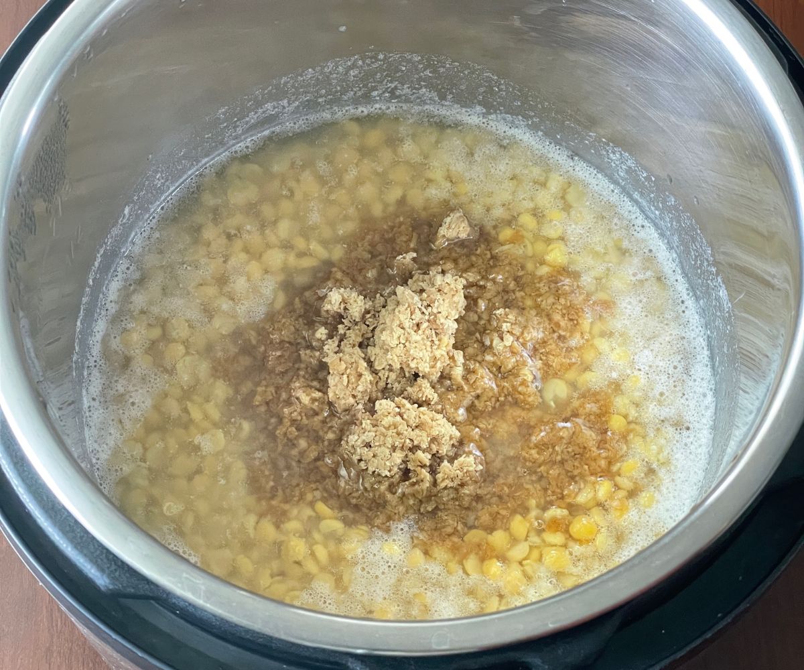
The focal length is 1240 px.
<question>If I'm looking through this camera, how far away is the cooking liquid? (Unit: mm) Digits only.</question>
<answer>451</answer>
<question>What is the depth value of the surface at <162, 272>? (Unit: mm) Digits only.</question>
<answer>452</answer>
<question>How far is the surface at <403, 234> to the cooking liquid seen at <287, 253>? (Unit: mm) Digits only.</question>
<answer>43</answer>
<question>Can you measure the surface at <534, 222> to the surface at <162, 272>? (Unit: mm) Digits only.</question>
<answer>138</answer>
<question>For this image, determine the depth of the surface at <534, 222>. (Unit: mm) Digits only.</question>
<answer>458</answer>
<question>How far does the camera sit from the surface at <707, 112>? (Unit: mm) Digits only.</question>
<answer>410</answer>
<question>From this vantage point, how far off is the surface at <403, 234>? (Unit: mm) Digits only.</question>
<answer>452</answer>
